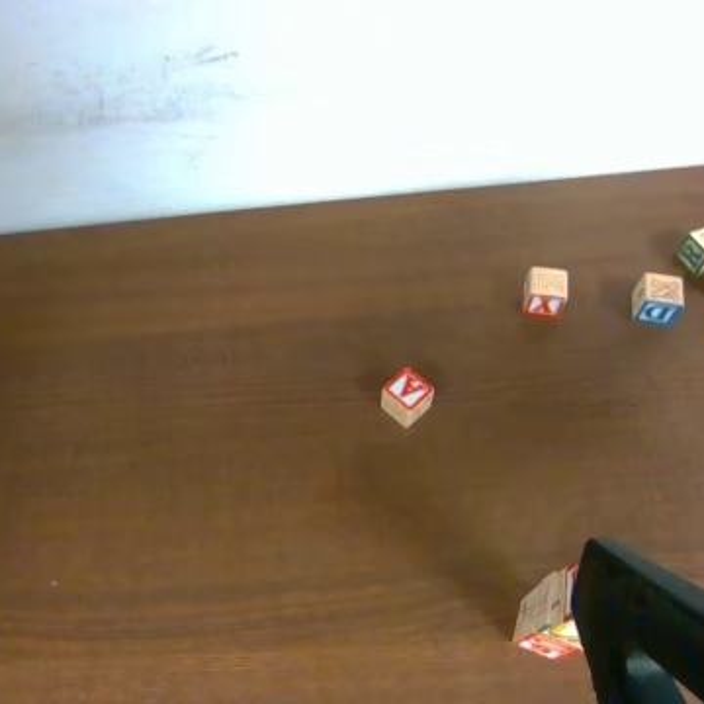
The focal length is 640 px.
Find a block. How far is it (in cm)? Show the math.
Position in the image: (407, 394)
Edges: (389, 415), (424, 380)
Apparent span = sqrt((424 - 389)**2 + (415 - 380)**2) = 49 px
True span ~ 4.0 cm
Depth = focal length * true span / apparent span = 640 * 4.0 / 49 = 52.2 cm
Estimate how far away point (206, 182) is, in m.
0.649
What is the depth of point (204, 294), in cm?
61.9
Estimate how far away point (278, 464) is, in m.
0.516
